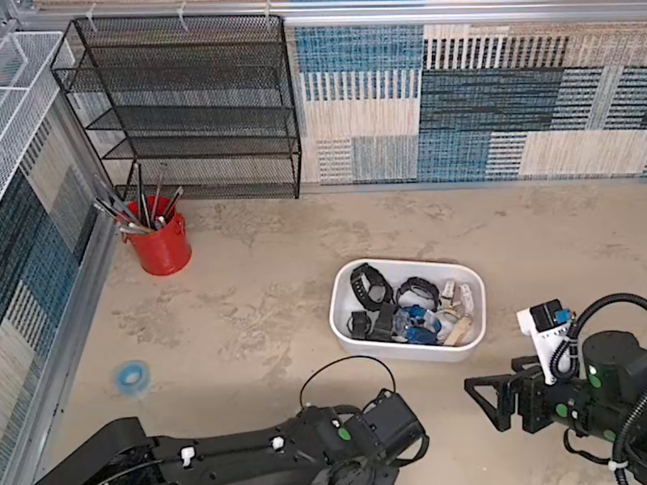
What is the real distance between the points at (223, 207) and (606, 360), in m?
0.818
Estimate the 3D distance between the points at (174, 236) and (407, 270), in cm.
40.6
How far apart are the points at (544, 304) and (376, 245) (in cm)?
48.0
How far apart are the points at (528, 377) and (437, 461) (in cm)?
25.8
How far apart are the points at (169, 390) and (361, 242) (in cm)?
41.9
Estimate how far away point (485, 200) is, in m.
1.226
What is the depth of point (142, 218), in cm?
107.1
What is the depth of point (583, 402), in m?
0.685
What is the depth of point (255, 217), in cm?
118.8
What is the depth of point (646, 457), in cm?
59.8
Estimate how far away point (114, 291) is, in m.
1.093
